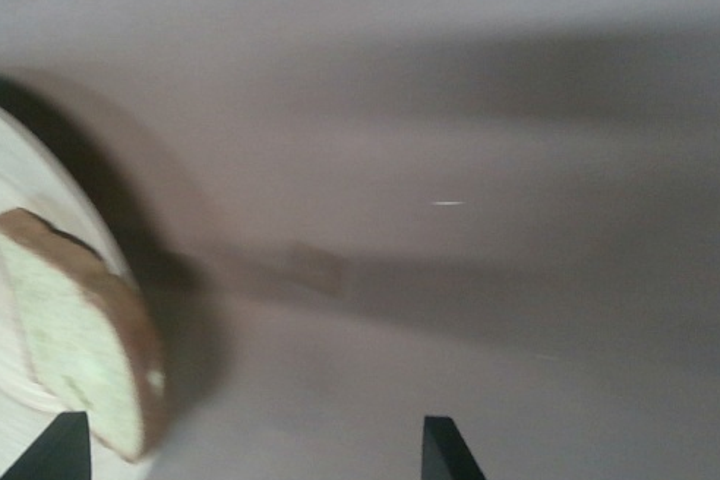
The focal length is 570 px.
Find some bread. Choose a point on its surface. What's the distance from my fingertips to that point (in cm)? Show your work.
Where the fingertips would meet: at (262, 429), depth ≈ 16.4 cm
Bread: at (92, 344), depth ≈ 27.0 cm
Forward = object depth - fingertip depth = 27.0 - 16.4 = 10.6 cm
Right of the fingertips ≈ -8.8 cm
Down from the fingertips ≈ -0.2 cm
Total distance = sqrt(forward^2 + right^2 + down^2) = sqrt(10.6^2 + (-8.8)^2 + (-0.2)^2) = 13.8 cm
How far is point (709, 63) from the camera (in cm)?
17.7
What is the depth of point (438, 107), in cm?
21.9
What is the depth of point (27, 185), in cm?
30.6
